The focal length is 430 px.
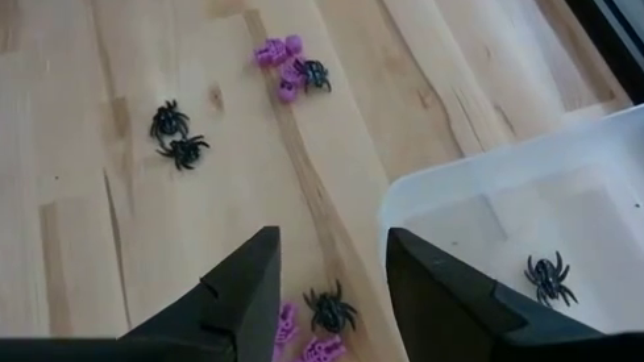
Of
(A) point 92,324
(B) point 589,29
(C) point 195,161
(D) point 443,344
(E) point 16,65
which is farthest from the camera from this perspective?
(B) point 589,29

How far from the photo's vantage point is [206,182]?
27.2 centimetres

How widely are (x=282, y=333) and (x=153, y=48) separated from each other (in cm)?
22.1

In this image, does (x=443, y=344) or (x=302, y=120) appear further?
(x=302, y=120)

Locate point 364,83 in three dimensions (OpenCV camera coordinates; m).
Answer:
(0.029, -0.068, 0.302)

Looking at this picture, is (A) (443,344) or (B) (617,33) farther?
(B) (617,33)

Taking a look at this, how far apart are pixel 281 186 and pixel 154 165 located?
8.4 centimetres

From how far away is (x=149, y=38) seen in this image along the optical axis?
31.0cm

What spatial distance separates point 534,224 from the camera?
267mm

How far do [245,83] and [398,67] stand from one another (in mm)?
109

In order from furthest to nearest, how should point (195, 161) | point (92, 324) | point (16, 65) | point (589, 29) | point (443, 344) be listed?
point (589, 29), point (16, 65), point (195, 161), point (92, 324), point (443, 344)

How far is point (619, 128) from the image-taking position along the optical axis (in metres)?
0.246

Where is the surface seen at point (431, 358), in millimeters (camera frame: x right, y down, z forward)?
(21, 34, 82)

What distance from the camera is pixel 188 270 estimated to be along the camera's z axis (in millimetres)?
253

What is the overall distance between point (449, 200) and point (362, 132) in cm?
7.1

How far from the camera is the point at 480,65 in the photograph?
31.0 cm

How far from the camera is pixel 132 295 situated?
246 mm

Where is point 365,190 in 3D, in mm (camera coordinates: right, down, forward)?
(27, 6, 274)

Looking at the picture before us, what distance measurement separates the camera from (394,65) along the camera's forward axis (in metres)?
0.308

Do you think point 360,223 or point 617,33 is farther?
point 617,33

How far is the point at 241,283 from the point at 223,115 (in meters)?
0.231

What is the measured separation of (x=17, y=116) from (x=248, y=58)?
16.5 centimetres

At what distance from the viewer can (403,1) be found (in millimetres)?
328
